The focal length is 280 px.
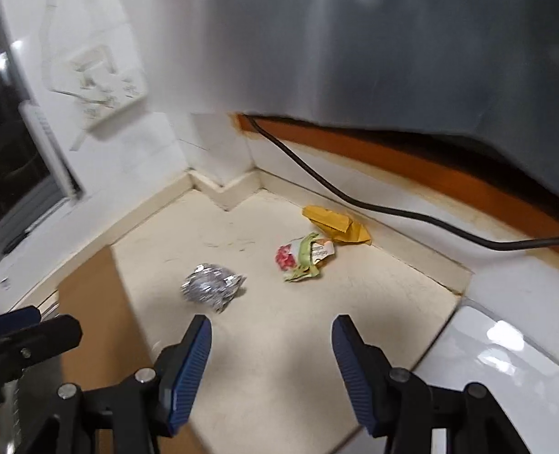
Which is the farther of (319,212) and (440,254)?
(319,212)

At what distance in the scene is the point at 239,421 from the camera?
0.217 m

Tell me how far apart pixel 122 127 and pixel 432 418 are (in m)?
0.582

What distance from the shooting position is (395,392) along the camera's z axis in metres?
0.067

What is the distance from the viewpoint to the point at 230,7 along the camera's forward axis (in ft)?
0.587

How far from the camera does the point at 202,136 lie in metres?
0.428

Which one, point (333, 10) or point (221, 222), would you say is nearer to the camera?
point (333, 10)

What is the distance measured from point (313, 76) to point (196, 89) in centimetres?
14.7

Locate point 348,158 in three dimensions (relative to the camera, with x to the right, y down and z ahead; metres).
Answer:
(0.078, -0.078, 0.304)

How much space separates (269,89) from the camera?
200mm

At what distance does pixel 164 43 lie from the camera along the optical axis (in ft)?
0.855

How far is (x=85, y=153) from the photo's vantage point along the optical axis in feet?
1.397

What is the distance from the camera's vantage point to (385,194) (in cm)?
28.7

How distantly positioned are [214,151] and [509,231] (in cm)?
42.6

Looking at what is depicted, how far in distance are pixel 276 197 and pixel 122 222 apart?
325 mm

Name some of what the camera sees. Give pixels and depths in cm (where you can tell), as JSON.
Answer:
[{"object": "brown cardboard sheet", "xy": [107, 322], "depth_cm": 34.4}, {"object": "black cable", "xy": [361, 203]}, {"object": "crumpled foil ball", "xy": [212, 286], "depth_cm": 31.2}, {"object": "yellow wrapper", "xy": [337, 224], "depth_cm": 31.0}]

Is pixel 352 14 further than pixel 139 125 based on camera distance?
No

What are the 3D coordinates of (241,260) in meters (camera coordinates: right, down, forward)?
(-0.054, 0.047, 0.388)
